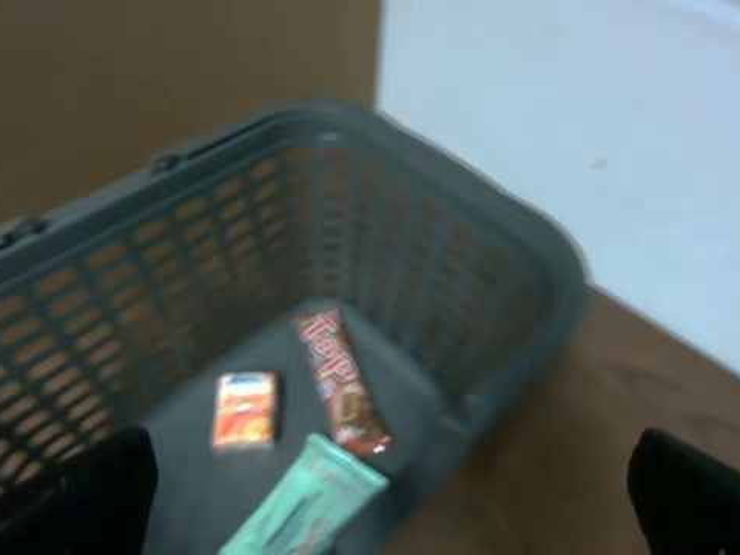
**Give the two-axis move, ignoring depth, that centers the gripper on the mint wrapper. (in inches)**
left: 2.7; down: 11.5

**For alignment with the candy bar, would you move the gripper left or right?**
left

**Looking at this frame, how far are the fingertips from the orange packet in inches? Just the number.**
16.5

